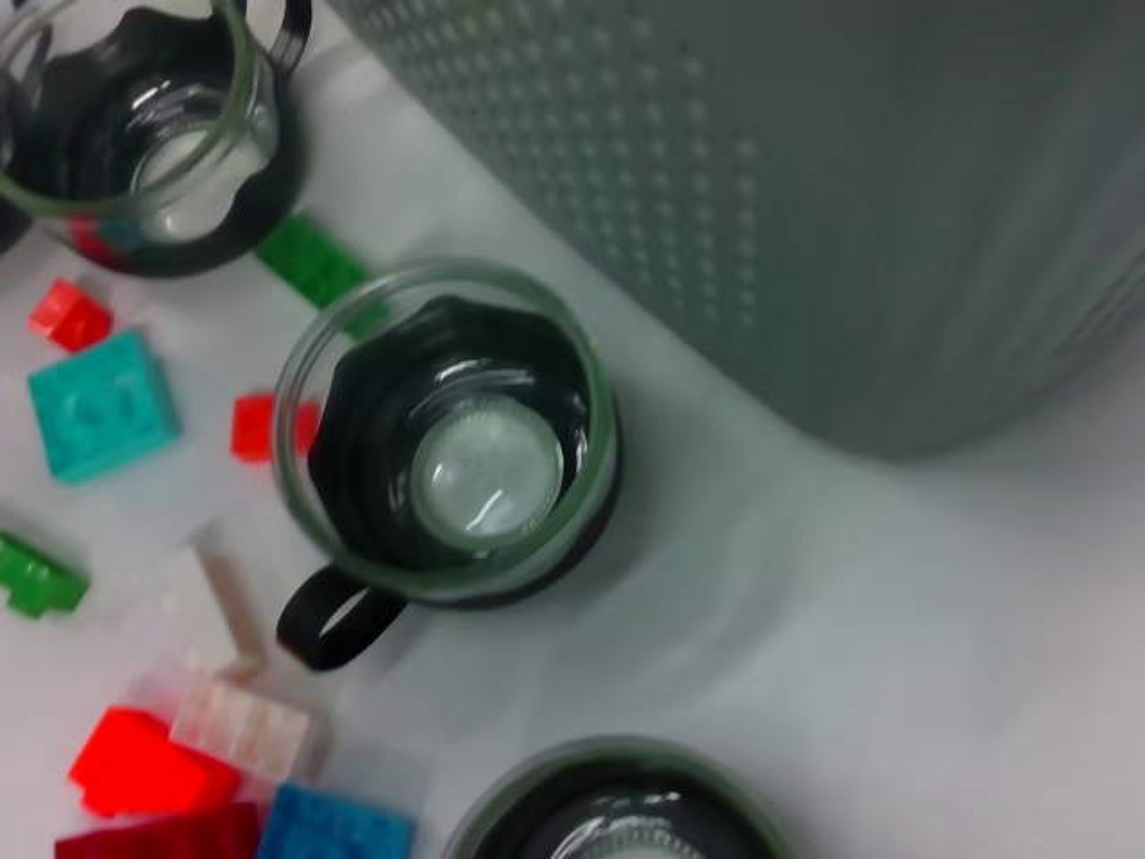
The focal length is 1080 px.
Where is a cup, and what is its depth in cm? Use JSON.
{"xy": [455, 484], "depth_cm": 27.4}
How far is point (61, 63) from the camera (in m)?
0.294
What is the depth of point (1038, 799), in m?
0.234
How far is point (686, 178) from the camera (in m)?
0.185
